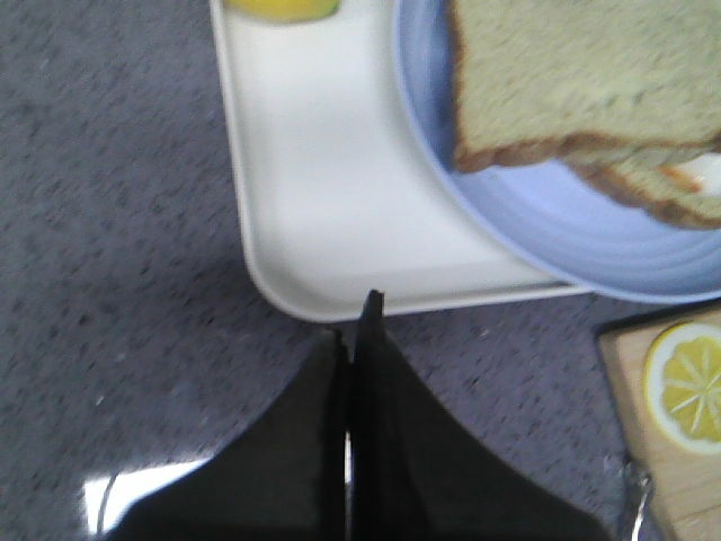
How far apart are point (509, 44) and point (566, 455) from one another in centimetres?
18.5

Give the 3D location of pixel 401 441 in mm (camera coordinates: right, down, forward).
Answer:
(5, 26, 72)

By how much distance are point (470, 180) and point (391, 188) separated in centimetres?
3.7

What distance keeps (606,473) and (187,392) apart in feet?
0.633

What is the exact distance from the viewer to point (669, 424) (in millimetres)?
245

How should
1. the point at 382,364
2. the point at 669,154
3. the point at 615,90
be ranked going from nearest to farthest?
the point at 382,364 < the point at 615,90 < the point at 669,154

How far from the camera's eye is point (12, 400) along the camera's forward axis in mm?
226

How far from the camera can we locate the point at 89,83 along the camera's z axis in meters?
0.251

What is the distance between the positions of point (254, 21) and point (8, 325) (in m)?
0.172

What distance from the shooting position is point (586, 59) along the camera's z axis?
0.226 metres

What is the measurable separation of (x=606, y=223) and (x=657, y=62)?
79mm

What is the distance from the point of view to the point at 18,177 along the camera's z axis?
9.44 inches

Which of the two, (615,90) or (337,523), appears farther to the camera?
(615,90)

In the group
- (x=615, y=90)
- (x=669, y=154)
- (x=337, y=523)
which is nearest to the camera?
(x=337, y=523)

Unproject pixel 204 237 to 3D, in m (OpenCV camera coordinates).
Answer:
(-0.070, -0.004, 0.246)

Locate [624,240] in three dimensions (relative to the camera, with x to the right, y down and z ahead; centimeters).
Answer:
(12.8, -0.2, 27.1)

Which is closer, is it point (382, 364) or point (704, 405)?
point (382, 364)

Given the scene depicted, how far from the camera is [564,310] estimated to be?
0.265m

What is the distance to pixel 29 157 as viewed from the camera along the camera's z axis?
0.242 m

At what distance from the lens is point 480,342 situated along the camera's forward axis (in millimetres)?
257

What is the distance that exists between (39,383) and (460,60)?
0.718ft

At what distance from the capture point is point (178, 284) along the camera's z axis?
241 mm
